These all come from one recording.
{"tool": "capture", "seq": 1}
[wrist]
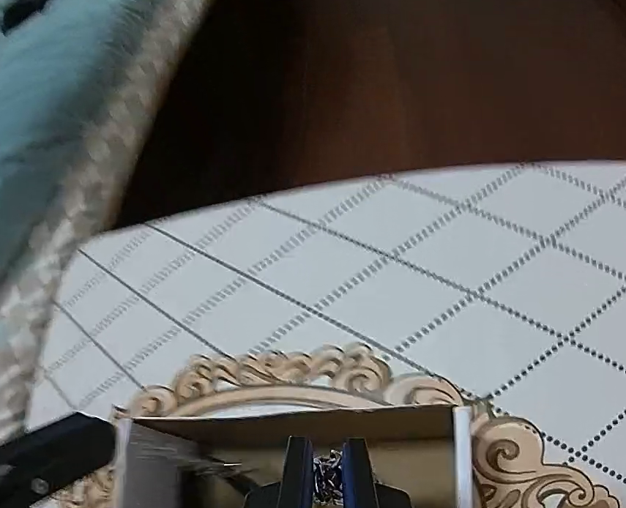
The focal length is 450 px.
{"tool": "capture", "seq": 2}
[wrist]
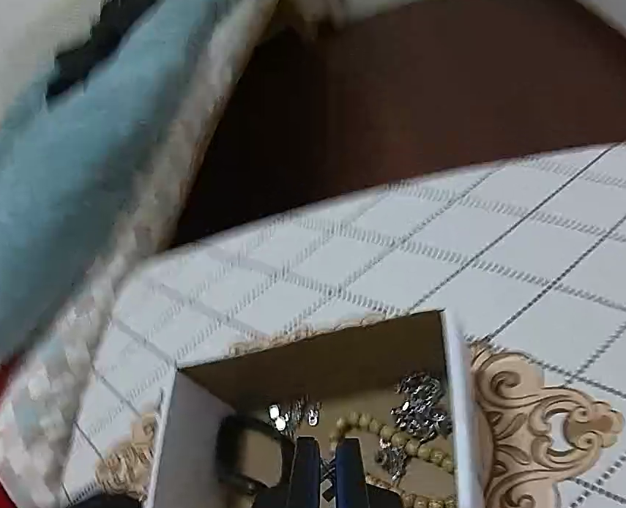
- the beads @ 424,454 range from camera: 0.231 m
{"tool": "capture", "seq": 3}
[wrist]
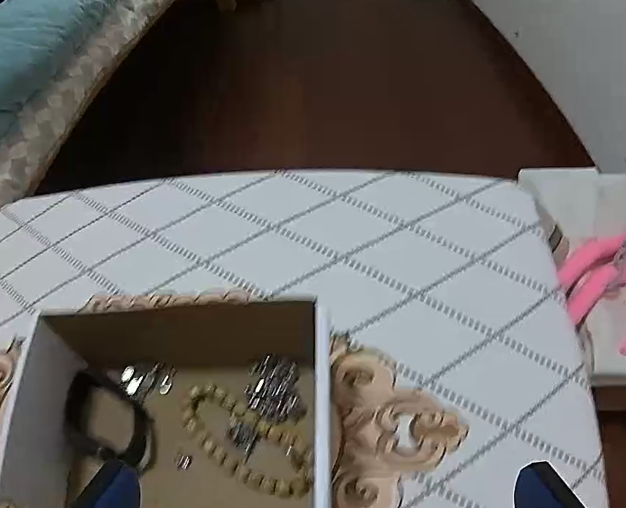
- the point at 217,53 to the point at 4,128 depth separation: 1.063 m
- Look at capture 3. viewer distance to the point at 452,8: 1.836 m
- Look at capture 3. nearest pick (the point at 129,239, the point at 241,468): The point at 241,468
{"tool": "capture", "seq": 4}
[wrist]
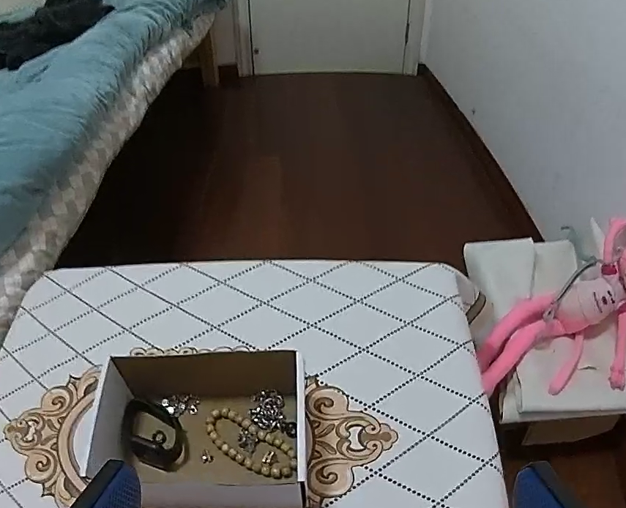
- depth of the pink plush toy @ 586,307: 0.739 m
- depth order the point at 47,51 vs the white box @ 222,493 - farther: The point at 47,51
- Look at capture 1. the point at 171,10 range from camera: 0.755 m
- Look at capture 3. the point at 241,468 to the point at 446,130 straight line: 1.133 m
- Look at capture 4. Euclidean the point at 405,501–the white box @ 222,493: 0.158 m
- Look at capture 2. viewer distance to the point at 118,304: 0.488 m
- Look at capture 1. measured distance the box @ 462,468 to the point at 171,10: 0.886 m
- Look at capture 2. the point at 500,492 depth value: 0.203 m
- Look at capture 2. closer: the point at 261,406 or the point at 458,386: The point at 458,386
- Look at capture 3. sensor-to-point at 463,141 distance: 1.155 m
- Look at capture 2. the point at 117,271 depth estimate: 0.557 m
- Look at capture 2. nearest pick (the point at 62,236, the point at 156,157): The point at 62,236
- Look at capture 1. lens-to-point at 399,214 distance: 0.312 m
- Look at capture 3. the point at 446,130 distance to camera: 1.184 m
